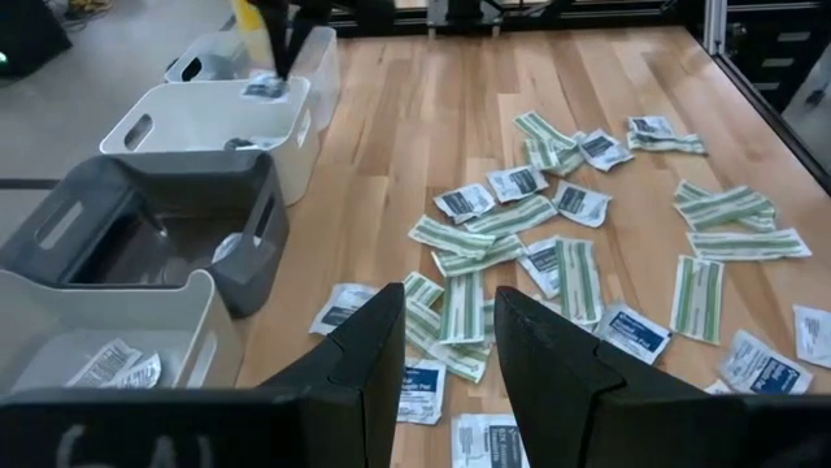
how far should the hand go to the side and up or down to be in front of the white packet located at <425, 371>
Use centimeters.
left by 0.6, down by 14.8
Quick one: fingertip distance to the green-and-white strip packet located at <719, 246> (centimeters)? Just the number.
37.7
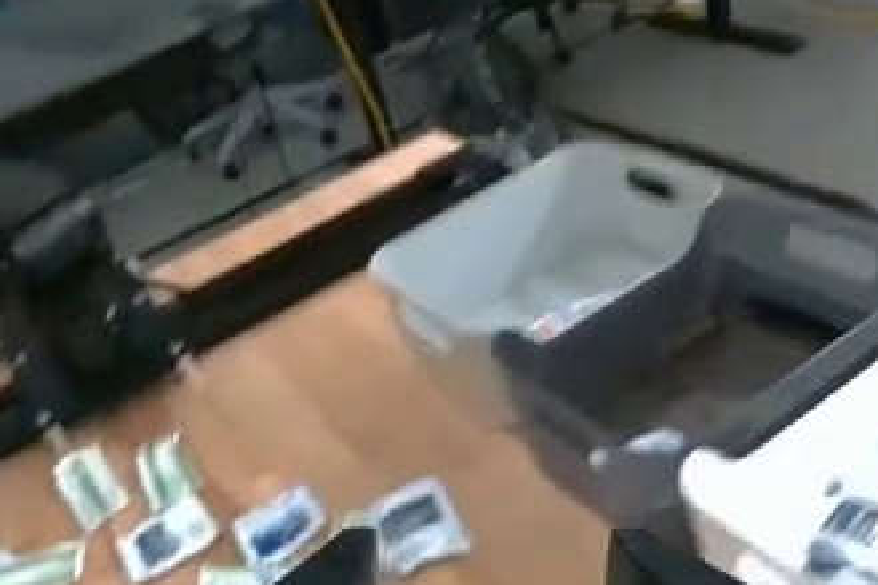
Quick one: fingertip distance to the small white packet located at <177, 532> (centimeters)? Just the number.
44.3
